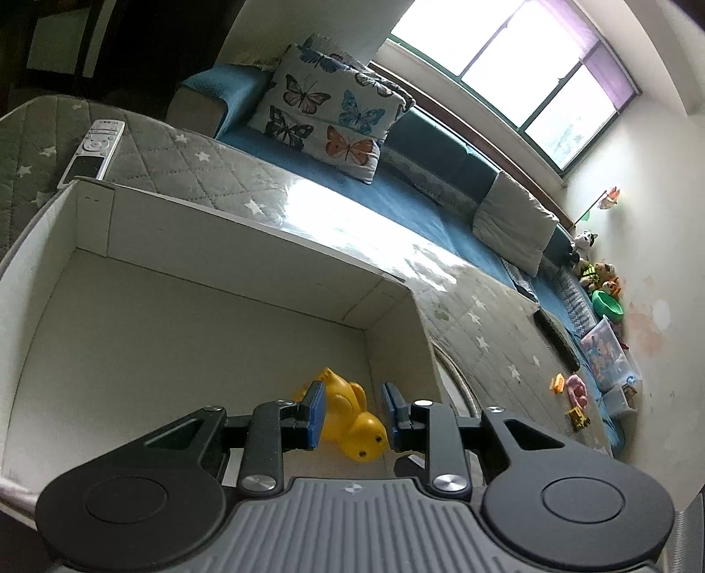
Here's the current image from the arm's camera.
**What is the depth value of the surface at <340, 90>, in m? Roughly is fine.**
1.19 m

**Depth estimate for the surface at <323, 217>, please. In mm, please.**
393 mm

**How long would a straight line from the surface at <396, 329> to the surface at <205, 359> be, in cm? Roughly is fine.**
15 cm

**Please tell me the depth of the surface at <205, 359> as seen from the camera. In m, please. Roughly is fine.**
0.20 m

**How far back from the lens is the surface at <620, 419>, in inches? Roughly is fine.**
56 in

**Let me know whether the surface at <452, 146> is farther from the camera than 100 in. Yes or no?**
no

